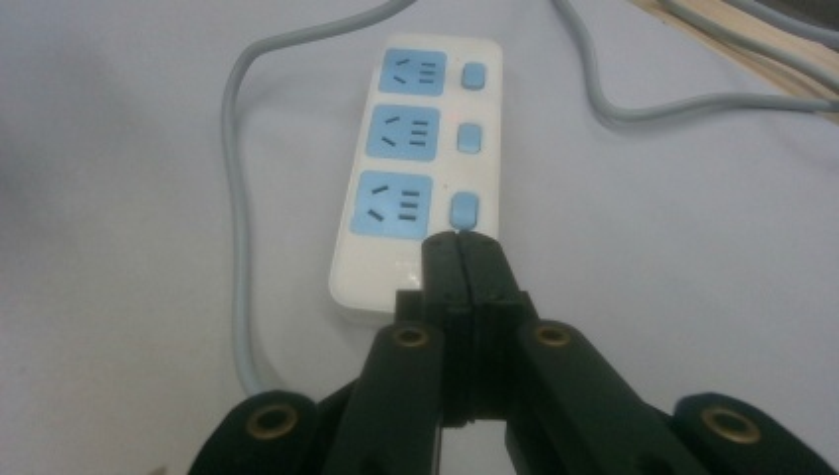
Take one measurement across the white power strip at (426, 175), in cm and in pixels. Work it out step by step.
True size: about 7.1 cm
Edge pixels: (353, 161), (499, 190)
Size in the image = sqrt((499 - 353)^2 + (190 - 161)^2) = 149 px
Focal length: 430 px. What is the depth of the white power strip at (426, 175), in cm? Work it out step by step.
Depth = focal length * true size / size in the image = 430 * 7.1 / 149 = 20.5 cm
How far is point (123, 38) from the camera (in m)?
0.284
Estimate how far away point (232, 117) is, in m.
0.248
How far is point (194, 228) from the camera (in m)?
0.223
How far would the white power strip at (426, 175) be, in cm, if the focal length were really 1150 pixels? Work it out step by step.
Depth = focal length * true size / size in the image = 1150 * 7.1 / 149 = 54.8 cm
